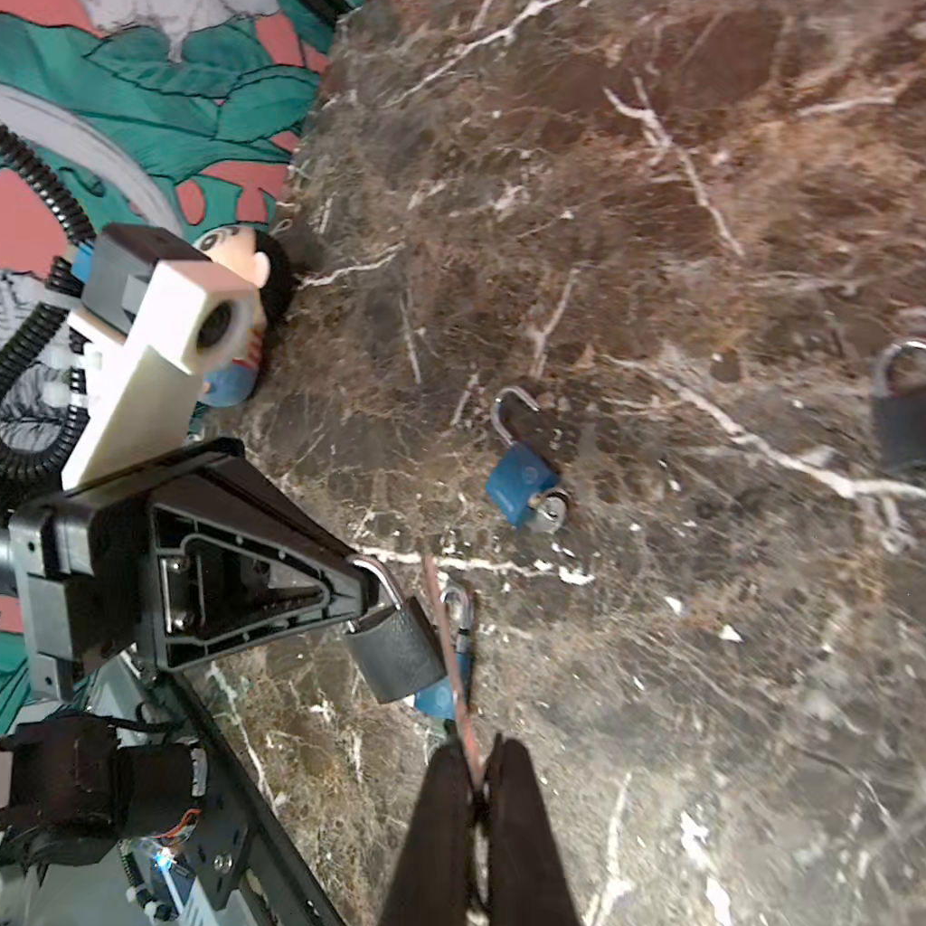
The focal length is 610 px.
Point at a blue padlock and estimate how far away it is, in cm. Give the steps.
Position in the image: (523, 481)
Edges: (495, 399), (539, 531)
Apparent size = √((539 − 495)² + (531 − 399)²) = 139 px
Real size ≈ 8.6 cm
Depth = focal length × real size ÷ apparent size = 610 × 8.6 ÷ 139 = 37.7 cm
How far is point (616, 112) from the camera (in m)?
0.40
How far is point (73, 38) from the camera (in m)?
0.62
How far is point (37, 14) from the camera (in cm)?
59.9
